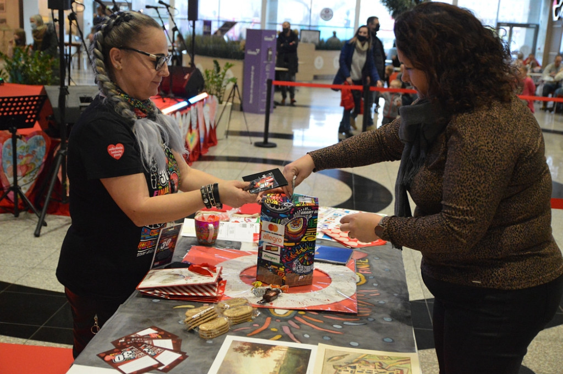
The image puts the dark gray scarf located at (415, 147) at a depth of 2.7 meters.
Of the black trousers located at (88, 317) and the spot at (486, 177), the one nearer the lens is the spot at (486, 177).
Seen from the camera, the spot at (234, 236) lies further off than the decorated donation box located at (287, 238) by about 0.6 meters.
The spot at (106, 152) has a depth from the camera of 2.8 meters.
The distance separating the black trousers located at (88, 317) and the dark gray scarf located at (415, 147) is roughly 1.3 meters.
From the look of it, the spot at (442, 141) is 2.5 meters from the camera.
